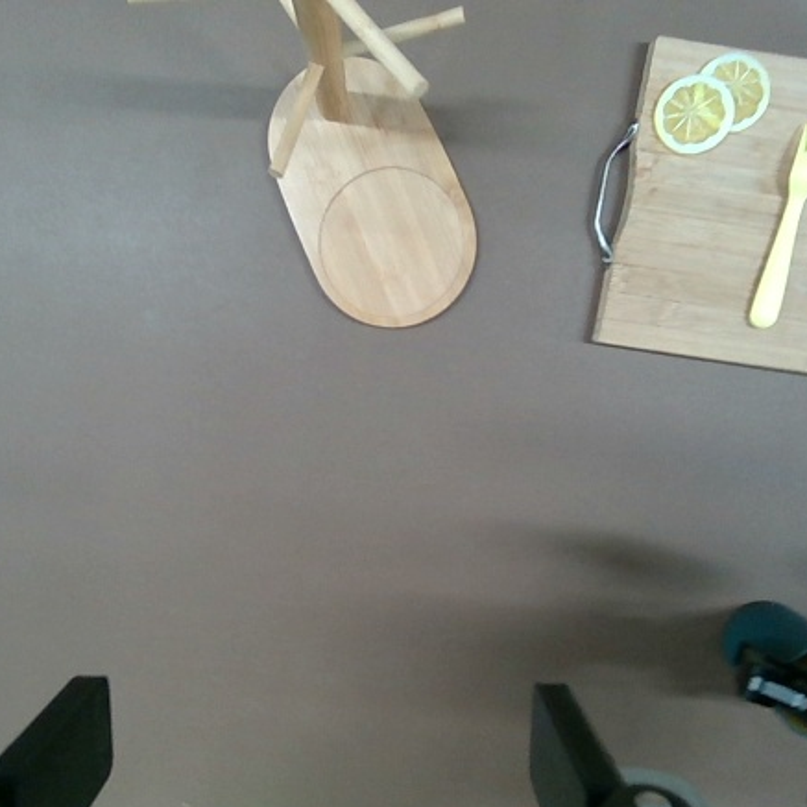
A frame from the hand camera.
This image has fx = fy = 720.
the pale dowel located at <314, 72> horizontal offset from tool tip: Left by 23 mm.
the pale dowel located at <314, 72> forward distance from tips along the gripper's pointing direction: 301 mm.
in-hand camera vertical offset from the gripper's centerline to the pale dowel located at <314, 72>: Up by 271 mm.
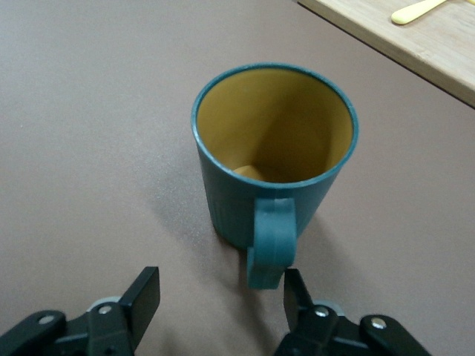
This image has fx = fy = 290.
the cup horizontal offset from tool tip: Right by 34 mm.
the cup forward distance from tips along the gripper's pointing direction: 42 mm.
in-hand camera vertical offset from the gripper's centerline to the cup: Up by 96 mm.
